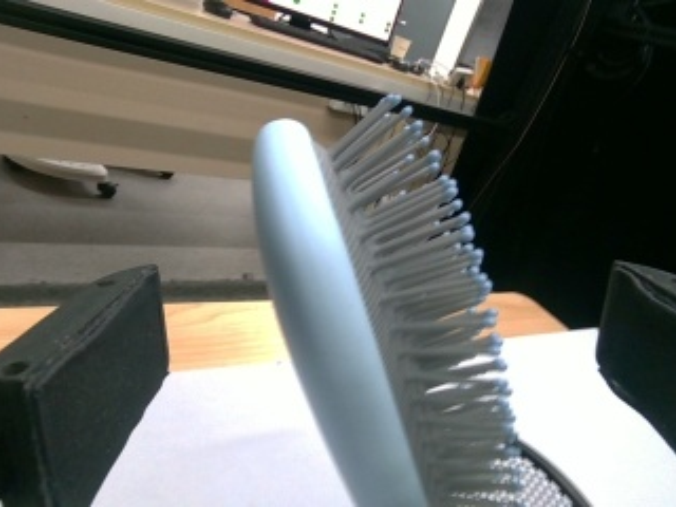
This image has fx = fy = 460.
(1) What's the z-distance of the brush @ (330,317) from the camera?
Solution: 7.2 cm
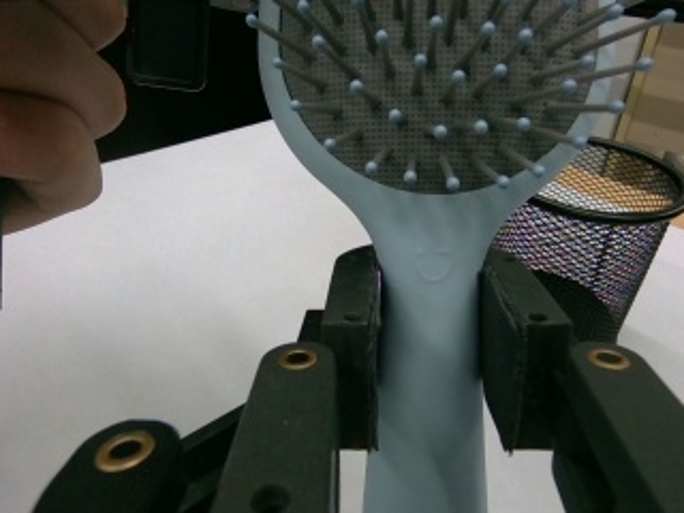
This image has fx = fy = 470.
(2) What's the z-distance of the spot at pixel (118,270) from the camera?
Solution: 31.6 cm
